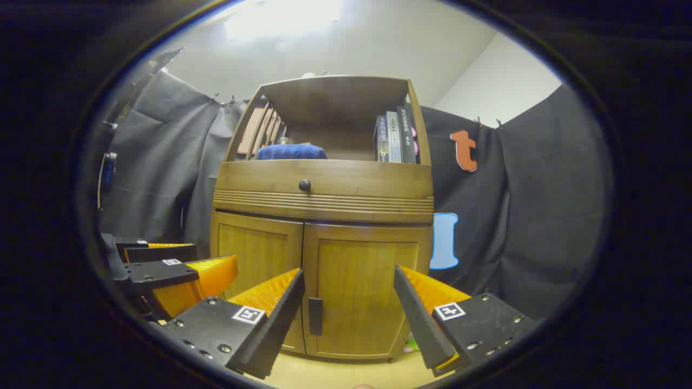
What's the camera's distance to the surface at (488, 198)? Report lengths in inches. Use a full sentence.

The distance from the camera to the surface at (488, 198) is 27.4 inches.

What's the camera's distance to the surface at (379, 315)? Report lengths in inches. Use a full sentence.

The distance from the camera to the surface at (379, 315) is 11.5 inches.

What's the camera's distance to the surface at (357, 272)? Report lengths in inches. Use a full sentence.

The distance from the camera to the surface at (357, 272) is 12.5 inches.

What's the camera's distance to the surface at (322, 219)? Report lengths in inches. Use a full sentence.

The distance from the camera to the surface at (322, 219) is 13.3 inches.

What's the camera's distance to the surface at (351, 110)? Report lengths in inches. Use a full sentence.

The distance from the camera to the surface at (351, 110) is 28.1 inches.

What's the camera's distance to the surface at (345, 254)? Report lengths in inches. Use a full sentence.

The distance from the camera to the surface at (345, 254) is 12.8 inches.

